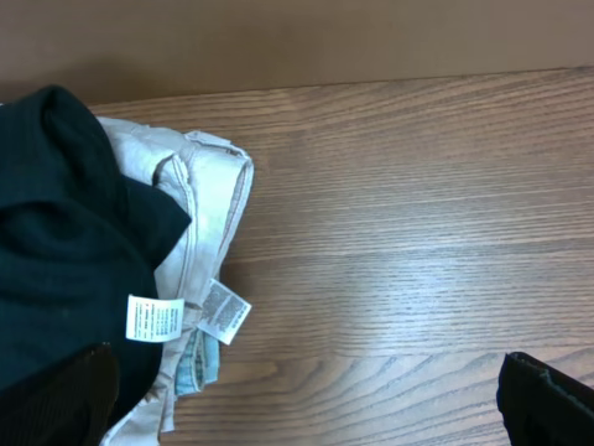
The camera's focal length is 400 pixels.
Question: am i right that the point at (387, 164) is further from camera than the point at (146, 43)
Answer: Yes.

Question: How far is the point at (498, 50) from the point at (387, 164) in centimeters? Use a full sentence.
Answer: The real-world distance between the point at (498, 50) and the point at (387, 164) is approximately 12.9 cm.

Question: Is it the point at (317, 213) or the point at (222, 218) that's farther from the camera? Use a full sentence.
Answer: Seen from the camera, of the point at (317, 213) and the point at (222, 218) the further one is the point at (317, 213).

